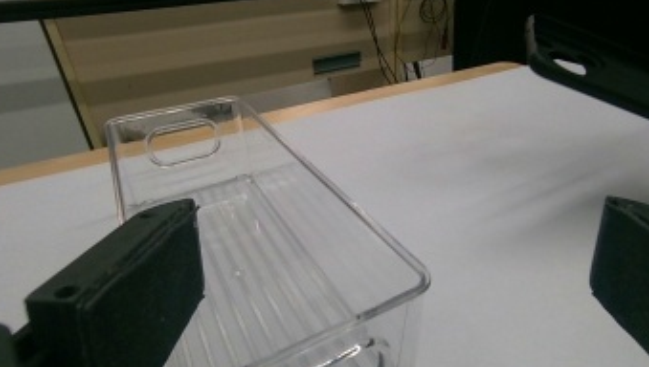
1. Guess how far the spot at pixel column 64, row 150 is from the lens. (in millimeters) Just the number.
1326
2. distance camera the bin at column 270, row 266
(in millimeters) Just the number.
271
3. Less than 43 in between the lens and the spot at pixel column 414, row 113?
Yes
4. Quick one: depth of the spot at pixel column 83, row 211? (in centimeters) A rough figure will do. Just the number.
35
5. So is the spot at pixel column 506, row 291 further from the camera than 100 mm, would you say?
Yes
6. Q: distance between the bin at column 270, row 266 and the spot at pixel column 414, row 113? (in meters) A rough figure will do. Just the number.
0.29
